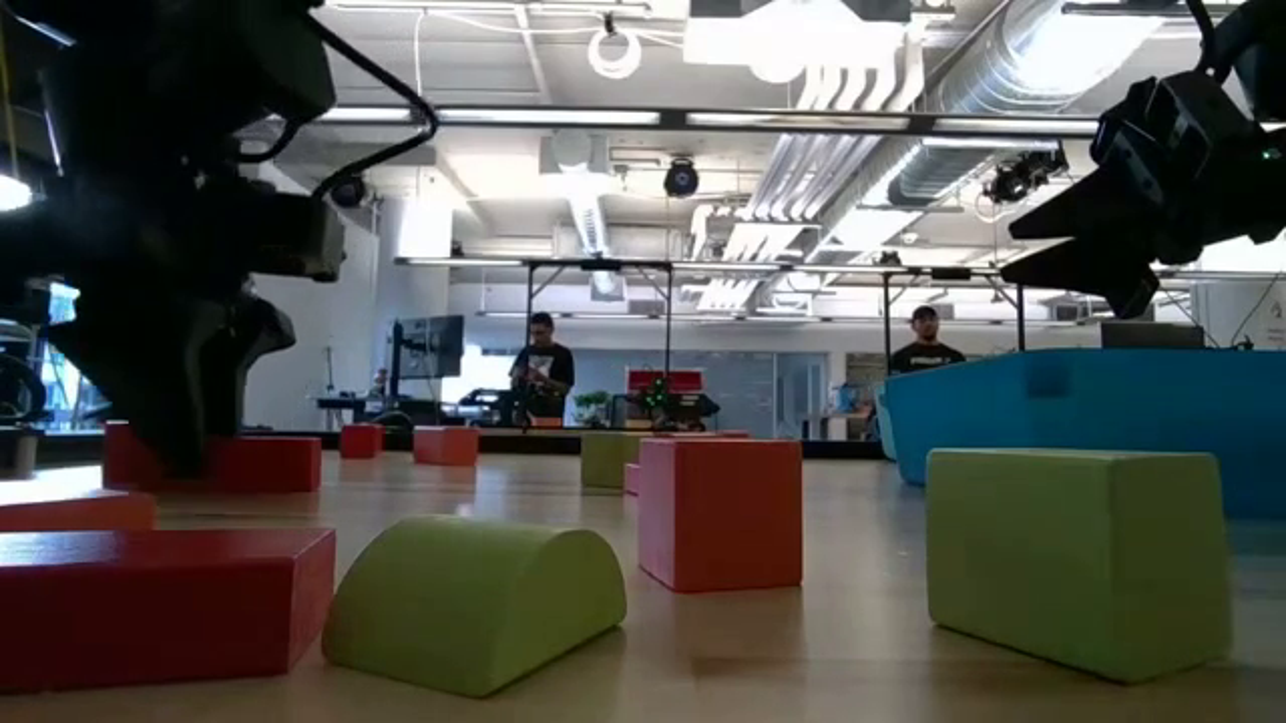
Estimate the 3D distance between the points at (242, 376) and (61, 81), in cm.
15.4
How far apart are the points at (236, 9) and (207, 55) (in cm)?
2.5
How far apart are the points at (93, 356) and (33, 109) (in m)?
0.154
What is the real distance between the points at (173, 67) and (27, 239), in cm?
10.7
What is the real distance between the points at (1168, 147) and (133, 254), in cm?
49.5
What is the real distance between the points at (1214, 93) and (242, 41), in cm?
46.6
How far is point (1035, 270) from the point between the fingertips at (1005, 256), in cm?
3.1
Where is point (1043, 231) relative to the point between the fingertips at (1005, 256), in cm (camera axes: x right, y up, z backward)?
0.4, 0.9, 3.4
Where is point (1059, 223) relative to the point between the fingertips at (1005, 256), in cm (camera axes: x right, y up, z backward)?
1.1, 1.3, 3.8
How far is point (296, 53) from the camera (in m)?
0.306
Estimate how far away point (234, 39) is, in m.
0.281
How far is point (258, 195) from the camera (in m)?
0.311
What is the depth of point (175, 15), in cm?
28.5
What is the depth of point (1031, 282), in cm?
44.6
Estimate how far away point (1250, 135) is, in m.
0.322
